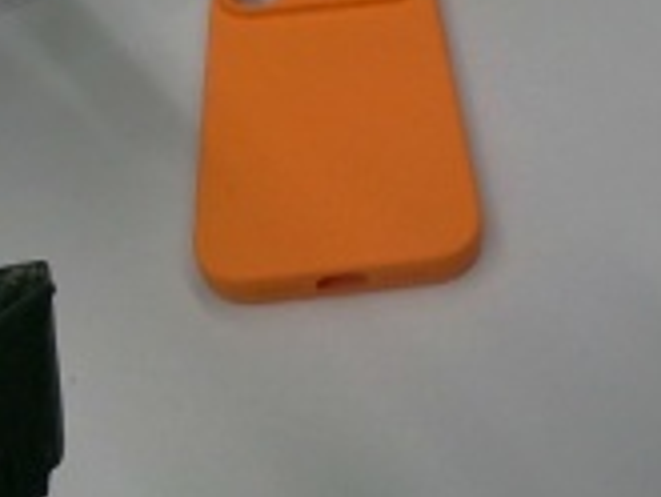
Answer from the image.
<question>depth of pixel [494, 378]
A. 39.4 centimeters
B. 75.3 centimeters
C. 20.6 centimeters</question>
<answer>C. 20.6 centimeters</answer>
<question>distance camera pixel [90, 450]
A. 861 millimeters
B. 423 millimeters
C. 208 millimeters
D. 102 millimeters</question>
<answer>C. 208 millimeters</answer>
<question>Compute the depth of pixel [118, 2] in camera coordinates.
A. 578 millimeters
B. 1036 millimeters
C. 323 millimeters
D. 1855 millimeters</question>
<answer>C. 323 millimeters</answer>
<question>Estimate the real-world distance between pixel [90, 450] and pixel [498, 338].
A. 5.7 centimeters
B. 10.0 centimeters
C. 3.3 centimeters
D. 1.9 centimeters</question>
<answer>B. 10.0 centimeters</answer>
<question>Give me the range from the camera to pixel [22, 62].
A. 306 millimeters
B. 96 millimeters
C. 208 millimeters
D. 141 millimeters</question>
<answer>A. 306 millimeters</answer>
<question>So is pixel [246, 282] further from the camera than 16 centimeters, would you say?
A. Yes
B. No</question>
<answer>A. Yes</answer>
